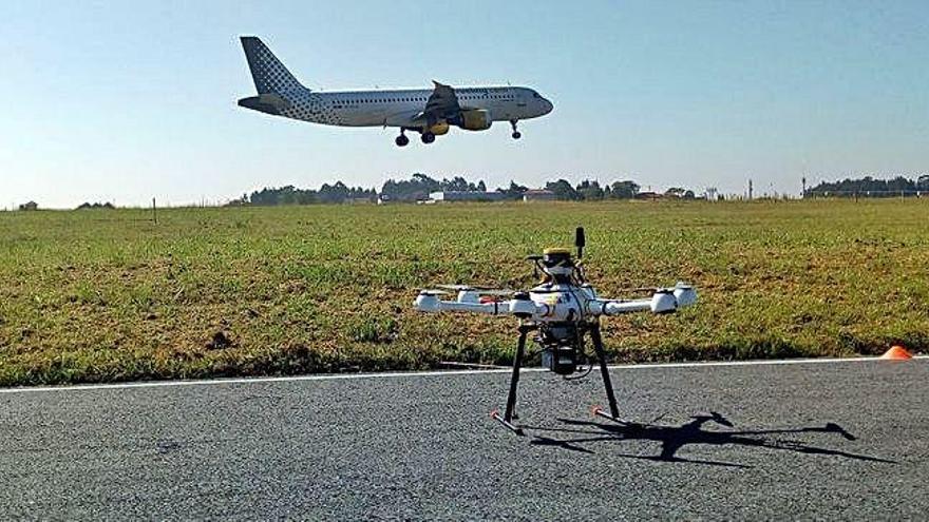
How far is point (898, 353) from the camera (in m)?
7.898
